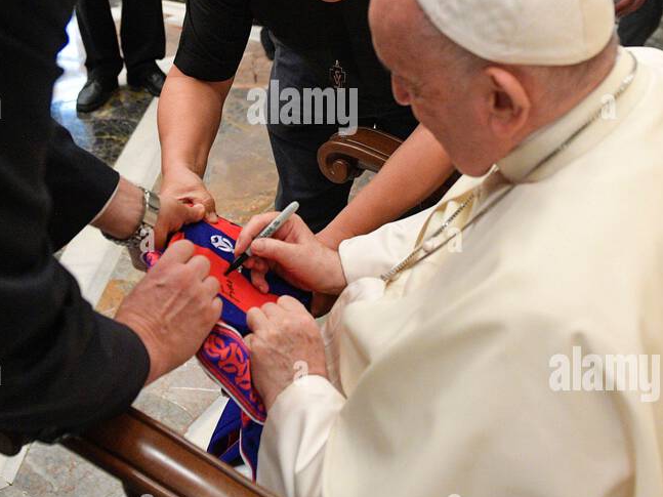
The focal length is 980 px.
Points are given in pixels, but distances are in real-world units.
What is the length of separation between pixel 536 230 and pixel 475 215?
23cm

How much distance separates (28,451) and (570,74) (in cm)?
203

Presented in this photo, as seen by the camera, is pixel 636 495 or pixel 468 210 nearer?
pixel 636 495

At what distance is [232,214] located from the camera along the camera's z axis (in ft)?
13.1

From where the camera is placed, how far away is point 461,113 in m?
1.42

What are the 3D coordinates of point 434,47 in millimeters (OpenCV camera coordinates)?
(145, -282, 1357)

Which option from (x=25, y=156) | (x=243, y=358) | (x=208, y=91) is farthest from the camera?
(x=208, y=91)

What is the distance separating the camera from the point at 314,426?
1.62m

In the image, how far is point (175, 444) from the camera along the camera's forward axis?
58.3 inches

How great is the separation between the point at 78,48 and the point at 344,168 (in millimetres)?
3830

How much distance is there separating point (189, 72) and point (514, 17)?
1.32 m

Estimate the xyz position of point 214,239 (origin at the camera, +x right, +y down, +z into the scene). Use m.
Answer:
(-0.23, -0.02, 1.93)

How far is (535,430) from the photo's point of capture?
1.33m

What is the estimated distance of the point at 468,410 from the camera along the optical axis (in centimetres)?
138

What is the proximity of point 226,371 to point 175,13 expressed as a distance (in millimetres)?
4931

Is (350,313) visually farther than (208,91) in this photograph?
No

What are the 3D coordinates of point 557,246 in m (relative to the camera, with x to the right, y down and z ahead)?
(0.32, 0.00, 1.40)

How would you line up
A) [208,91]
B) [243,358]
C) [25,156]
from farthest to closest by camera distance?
[208,91]
[243,358]
[25,156]

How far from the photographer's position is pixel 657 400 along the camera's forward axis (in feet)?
4.43

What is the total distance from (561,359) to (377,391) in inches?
12.3

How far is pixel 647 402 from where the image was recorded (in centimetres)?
131

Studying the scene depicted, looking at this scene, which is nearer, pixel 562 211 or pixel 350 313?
pixel 562 211

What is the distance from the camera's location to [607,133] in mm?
1504
